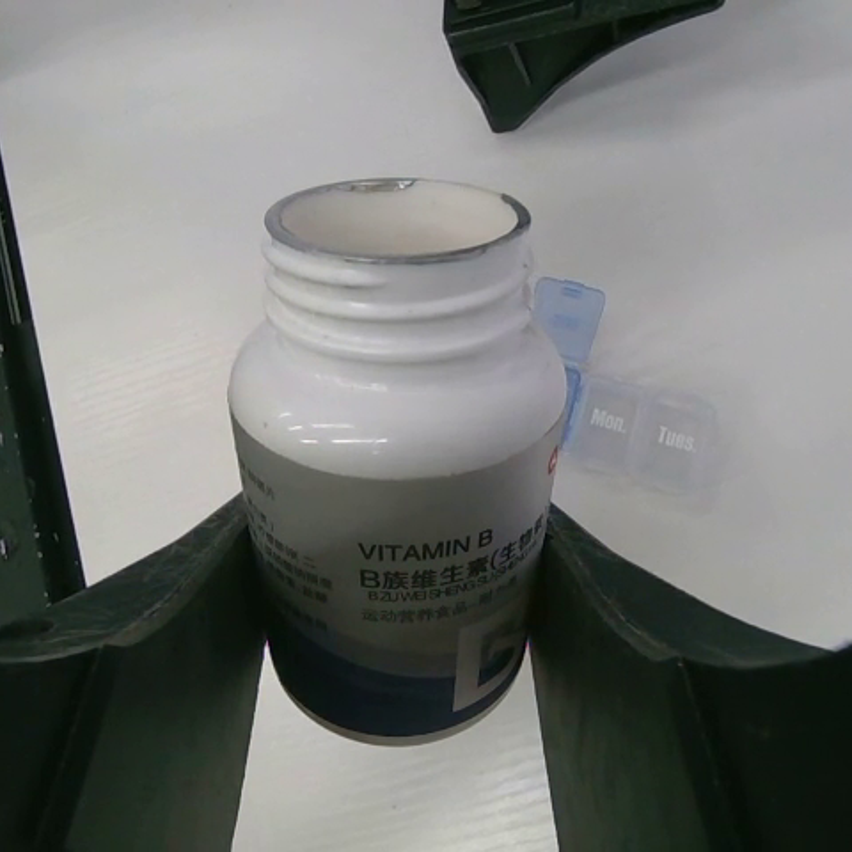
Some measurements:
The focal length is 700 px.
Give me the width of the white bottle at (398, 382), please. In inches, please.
1.8 in

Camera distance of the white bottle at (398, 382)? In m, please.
0.086 m

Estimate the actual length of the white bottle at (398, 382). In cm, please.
9.1 cm

